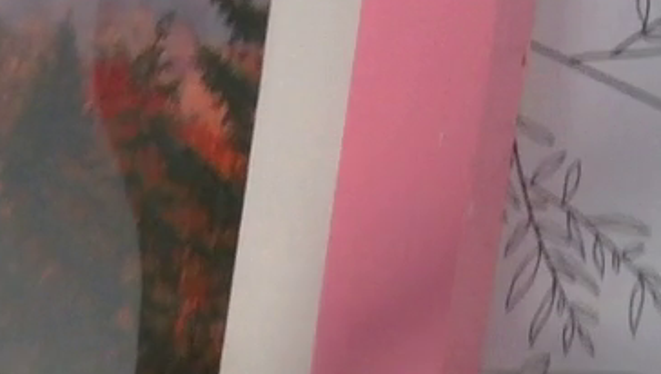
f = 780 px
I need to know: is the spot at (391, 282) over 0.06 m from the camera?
Yes.
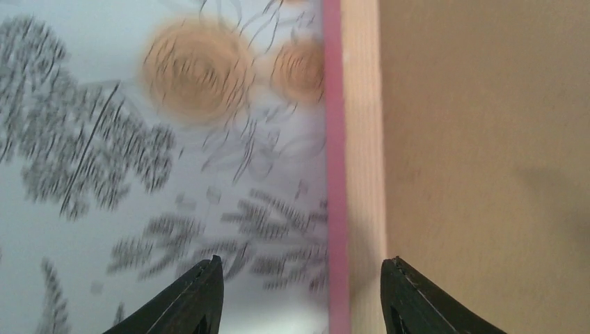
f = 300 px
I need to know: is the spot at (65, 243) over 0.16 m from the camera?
No.
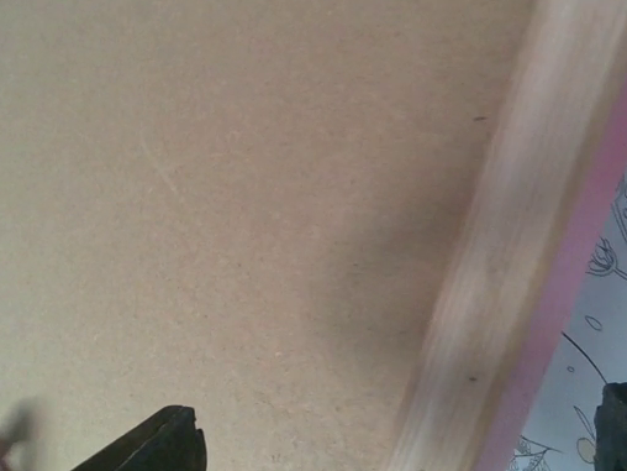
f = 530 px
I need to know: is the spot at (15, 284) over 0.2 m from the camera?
Yes.
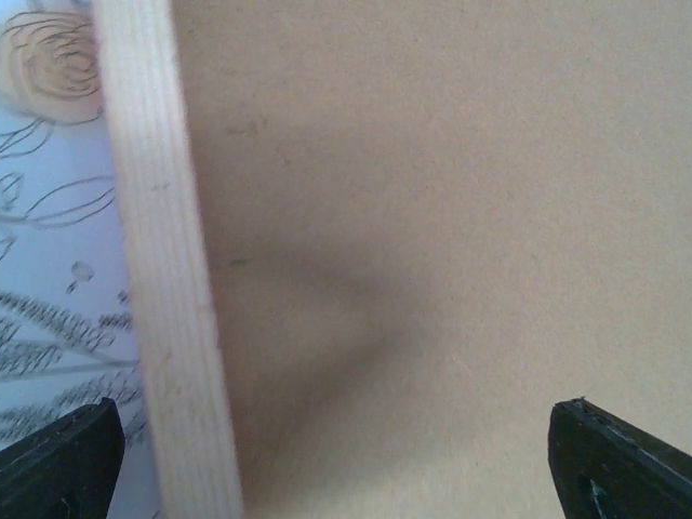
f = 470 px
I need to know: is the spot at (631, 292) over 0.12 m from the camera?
Yes.
